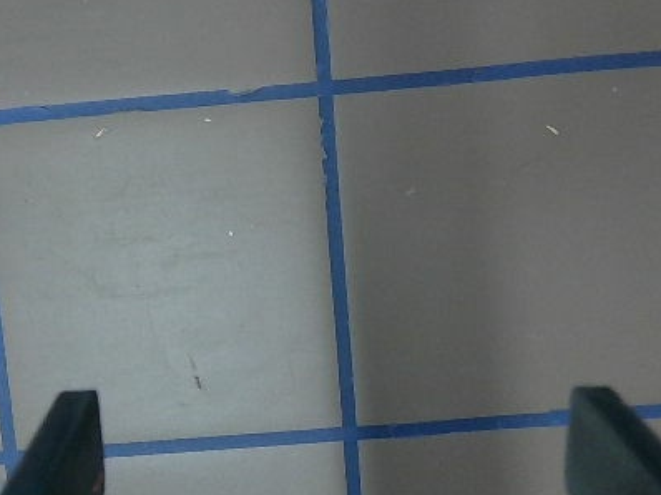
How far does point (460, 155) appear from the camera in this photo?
20.54 inches

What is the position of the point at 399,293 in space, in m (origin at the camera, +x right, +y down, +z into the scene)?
(0.047, 0.031, 0.535)

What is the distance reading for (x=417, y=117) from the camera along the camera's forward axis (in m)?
0.517

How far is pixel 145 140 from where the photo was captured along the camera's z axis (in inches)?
20.19

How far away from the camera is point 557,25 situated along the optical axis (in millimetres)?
510

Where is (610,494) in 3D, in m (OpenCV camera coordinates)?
(0.045, 0.040, 0.131)

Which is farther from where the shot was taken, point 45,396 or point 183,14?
point 45,396

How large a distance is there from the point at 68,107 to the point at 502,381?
349mm

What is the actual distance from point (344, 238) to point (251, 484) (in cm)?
18.7

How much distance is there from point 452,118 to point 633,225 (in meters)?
0.141

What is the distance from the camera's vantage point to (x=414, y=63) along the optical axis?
51.1cm

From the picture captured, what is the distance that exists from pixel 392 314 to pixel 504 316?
0.247ft

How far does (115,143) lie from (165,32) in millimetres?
81

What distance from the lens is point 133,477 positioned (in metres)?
0.550

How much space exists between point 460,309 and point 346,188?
4.49 inches

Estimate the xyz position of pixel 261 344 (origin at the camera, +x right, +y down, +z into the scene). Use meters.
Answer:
(-0.048, 0.067, 0.538)

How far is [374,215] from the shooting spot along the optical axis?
1.726 ft

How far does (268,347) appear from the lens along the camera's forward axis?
0.538 metres

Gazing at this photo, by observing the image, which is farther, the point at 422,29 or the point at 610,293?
the point at 610,293

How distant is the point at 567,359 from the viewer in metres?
0.547
